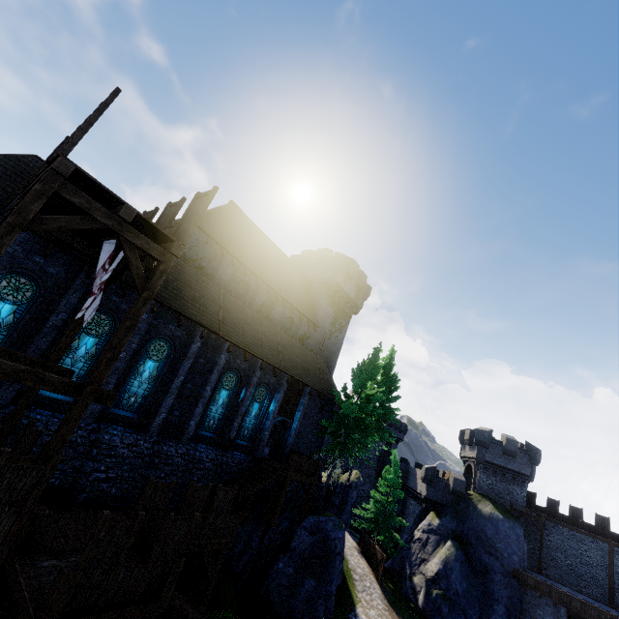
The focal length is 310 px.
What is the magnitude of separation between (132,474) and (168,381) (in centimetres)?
435

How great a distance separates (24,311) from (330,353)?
82.5 ft

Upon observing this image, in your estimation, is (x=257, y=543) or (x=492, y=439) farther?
(x=492, y=439)

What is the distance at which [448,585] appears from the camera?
26969 millimetres

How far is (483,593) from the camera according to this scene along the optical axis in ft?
87.9

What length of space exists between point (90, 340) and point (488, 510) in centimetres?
3797

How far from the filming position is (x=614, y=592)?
2820cm

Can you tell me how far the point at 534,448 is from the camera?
34500 millimetres

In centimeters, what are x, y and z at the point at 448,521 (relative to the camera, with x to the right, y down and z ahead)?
(1424, 2179, 3177)

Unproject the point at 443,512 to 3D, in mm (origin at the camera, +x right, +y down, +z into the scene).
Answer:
(14391, 21768, 33250)

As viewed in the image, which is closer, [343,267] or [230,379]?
[230,379]

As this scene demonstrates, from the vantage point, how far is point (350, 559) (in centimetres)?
2808

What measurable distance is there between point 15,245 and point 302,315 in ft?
64.7

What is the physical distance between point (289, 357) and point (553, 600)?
29599mm

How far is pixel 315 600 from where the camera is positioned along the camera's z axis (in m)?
19.0

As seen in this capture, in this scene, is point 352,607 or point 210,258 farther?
point 352,607

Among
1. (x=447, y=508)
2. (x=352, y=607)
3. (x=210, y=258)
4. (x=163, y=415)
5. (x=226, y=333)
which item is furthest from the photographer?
(x=447, y=508)

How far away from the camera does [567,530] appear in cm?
3162

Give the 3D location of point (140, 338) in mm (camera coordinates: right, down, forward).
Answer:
(-7916, 1338, 14516)

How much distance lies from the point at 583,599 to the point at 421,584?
12.6 meters

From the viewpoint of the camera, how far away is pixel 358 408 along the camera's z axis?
24688 mm

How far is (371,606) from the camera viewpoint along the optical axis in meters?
23.6

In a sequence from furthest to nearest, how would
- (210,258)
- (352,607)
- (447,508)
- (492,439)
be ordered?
(492,439)
(447,508)
(352,607)
(210,258)
